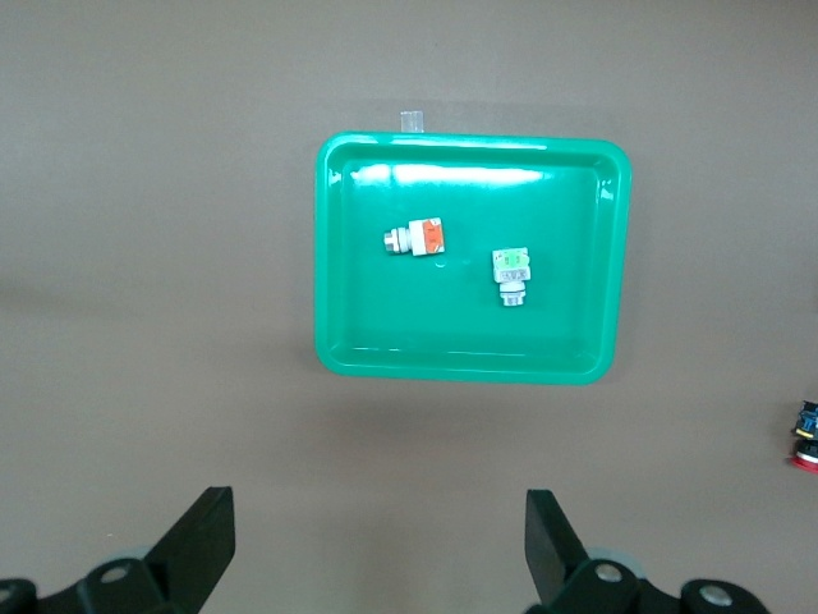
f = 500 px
Prompt: Suppose you drive the end effector forward by 8 inches. Would you still come up short of the green tray located at (396, 316)?
a. Yes b. No
Response: a

